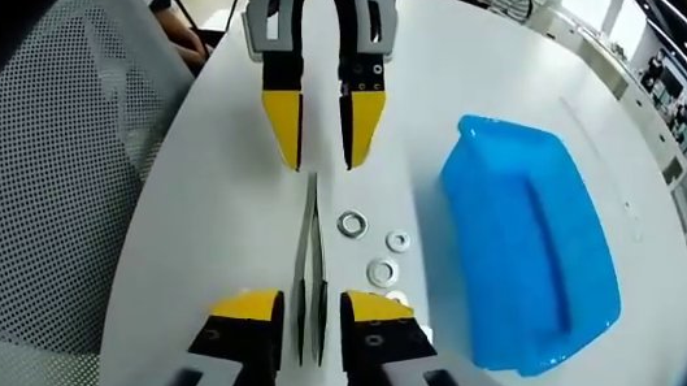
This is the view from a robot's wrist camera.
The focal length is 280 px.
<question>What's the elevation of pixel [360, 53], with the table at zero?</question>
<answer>Pixel [360, 53] is 83 millimeters above the table.</answer>
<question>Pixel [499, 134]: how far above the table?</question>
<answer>Pixel [499, 134] is 43 millimeters above the table.</answer>
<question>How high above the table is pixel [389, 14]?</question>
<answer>Relative to the table, the height of pixel [389, 14] is 104 millimeters.</answer>
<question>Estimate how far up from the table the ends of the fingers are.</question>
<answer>The fingertips are 19 millimeters off the table.</answer>
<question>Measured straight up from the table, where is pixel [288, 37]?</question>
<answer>Pixel [288, 37] is 90 millimeters above the table.</answer>
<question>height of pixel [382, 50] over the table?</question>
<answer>Measured up from the table, pixel [382, 50] is at 86 millimeters.</answer>
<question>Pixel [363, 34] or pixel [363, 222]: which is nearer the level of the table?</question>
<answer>The one that's lower is pixel [363, 222].</answer>
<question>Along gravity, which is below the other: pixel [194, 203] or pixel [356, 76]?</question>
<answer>The one that's lower is pixel [194, 203].</answer>
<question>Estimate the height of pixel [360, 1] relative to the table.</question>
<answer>Pixel [360, 1] is 109 millimeters above the table.</answer>
